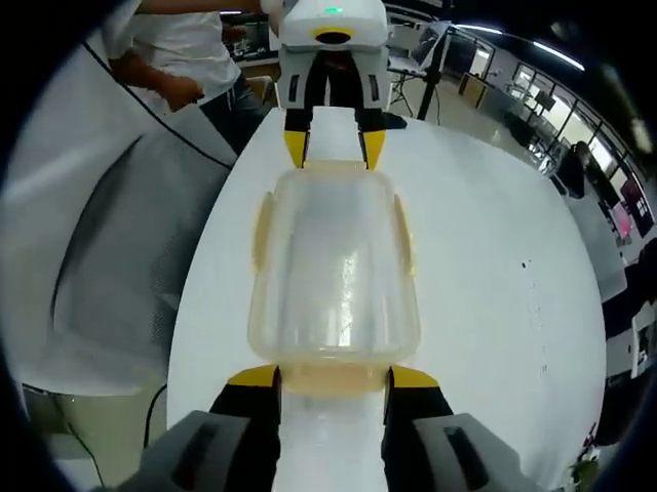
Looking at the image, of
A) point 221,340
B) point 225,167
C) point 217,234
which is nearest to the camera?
point 221,340

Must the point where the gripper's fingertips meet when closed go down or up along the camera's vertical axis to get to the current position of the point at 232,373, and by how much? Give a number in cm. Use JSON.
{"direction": "down", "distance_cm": 7.8}

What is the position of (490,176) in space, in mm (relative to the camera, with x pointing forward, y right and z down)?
(420, 421, -222)

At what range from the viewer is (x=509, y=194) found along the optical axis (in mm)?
398

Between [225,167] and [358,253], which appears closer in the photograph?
[358,253]

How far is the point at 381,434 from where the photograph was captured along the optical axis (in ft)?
0.614

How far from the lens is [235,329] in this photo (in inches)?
9.41

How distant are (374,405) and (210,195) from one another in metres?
0.429

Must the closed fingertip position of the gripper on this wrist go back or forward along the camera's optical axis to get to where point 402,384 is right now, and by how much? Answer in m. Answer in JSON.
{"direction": "back", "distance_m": 0.045}

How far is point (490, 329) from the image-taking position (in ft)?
0.805

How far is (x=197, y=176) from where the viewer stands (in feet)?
1.052

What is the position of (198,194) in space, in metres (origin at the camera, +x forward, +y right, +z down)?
(0.328, -0.237, -0.122)

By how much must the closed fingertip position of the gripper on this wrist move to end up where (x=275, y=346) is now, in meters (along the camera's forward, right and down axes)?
(0.042, -0.057, 0.018)

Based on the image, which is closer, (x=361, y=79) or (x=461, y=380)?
(x=361, y=79)

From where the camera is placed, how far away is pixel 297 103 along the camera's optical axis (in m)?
0.155

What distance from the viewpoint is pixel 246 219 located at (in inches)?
12.37

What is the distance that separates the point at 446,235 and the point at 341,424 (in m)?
0.314

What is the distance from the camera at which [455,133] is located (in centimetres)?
51.4

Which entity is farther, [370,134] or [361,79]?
[370,134]

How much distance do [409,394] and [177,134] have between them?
454 mm

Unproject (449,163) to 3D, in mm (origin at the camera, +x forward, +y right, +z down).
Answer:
(419, 284, -233)

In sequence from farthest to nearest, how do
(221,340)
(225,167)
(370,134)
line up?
(225,167) > (221,340) > (370,134)

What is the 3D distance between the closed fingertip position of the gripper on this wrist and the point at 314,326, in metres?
0.059

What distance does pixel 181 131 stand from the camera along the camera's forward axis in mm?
270

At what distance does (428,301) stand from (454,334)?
0.060 m

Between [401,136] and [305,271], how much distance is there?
456 millimetres

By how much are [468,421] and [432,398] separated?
0.022 meters
